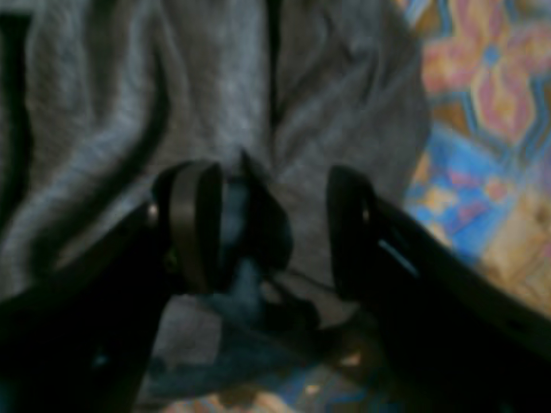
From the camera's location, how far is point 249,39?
0.534 feet

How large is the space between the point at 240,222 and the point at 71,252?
0.318ft

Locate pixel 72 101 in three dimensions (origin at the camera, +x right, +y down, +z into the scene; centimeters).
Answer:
(-11.3, -5.8, 17.2)

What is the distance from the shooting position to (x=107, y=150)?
160 millimetres

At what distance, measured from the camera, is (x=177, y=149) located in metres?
0.17

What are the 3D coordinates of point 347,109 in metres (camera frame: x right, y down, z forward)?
(0.036, -0.049, 0.158)

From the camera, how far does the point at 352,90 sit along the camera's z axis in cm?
16.0

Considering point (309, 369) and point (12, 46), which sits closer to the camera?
point (309, 369)

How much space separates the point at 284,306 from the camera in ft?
0.44

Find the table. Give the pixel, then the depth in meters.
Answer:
(533, 143), 0.156 meters

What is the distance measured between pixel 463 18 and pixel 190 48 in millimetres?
144

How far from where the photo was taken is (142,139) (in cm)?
16.4

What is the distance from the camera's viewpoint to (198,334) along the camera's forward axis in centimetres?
13.5

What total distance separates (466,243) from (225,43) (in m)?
0.16

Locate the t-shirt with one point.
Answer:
(73, 115)

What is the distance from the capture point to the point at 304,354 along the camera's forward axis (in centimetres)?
13.4

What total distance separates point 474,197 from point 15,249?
0.23 m
